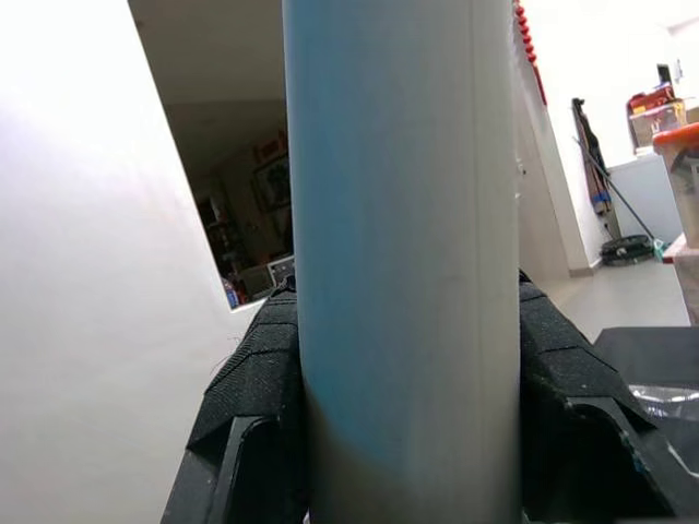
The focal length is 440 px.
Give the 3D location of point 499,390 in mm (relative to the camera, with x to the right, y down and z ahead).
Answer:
(21, 18, 61)

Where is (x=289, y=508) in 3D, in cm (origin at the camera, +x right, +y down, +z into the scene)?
(-0.8, 3.5, 6.1)

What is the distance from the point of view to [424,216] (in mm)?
56

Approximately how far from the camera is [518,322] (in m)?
0.064

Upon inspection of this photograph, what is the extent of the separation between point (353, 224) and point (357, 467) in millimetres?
33

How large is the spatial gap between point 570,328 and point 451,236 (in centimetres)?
2.8

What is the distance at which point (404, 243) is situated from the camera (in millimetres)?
56

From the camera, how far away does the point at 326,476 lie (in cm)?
6.3

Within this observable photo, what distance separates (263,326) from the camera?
7.3 cm

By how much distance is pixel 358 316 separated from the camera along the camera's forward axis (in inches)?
2.28

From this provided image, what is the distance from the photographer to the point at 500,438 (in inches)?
2.43

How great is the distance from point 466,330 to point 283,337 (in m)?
0.029

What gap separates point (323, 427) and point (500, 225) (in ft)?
0.123

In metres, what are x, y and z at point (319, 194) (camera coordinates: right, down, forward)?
(-0.004, -0.009, 0.060)

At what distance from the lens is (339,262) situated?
5.9 cm

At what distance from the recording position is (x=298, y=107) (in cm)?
6.3
